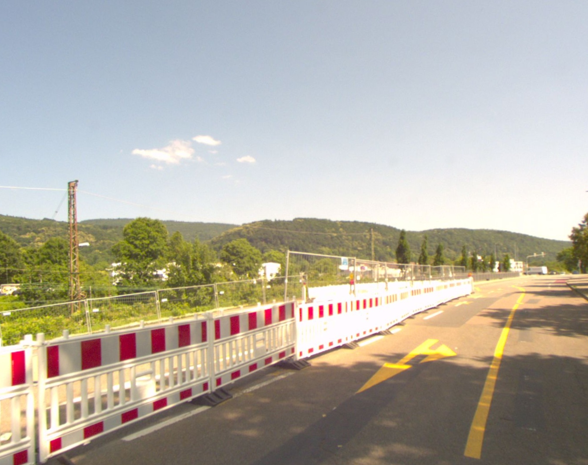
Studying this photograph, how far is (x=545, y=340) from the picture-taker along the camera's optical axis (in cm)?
975

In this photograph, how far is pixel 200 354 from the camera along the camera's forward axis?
4645mm

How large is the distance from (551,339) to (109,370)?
10524 millimetres

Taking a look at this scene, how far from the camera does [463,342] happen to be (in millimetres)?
9525

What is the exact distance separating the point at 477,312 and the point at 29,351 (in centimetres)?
2005

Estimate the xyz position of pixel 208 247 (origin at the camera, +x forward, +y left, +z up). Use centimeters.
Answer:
(2867, 610, -117)

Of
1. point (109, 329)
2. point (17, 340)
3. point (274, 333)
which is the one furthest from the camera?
point (109, 329)

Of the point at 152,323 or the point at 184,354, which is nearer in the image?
the point at 184,354

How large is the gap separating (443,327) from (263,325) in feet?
27.1

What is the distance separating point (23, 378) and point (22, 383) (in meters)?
0.04

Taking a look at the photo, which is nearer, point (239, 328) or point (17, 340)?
point (239, 328)

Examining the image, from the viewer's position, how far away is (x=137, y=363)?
3.81m

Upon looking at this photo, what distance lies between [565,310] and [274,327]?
52.0 ft

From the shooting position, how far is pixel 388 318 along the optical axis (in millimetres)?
10770

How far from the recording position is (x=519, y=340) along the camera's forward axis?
9859mm

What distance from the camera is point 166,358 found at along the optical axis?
4.16 metres

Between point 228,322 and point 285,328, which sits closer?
point 285,328

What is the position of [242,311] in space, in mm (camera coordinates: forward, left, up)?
(23781, 3146, -4787)

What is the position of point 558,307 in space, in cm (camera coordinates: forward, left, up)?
(1795, -1179, -340)

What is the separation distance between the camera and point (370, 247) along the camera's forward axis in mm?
67166

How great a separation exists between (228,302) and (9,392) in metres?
26.5

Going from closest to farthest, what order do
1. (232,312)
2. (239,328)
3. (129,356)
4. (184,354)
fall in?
1. (129,356)
2. (184,354)
3. (239,328)
4. (232,312)

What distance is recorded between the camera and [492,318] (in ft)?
46.2
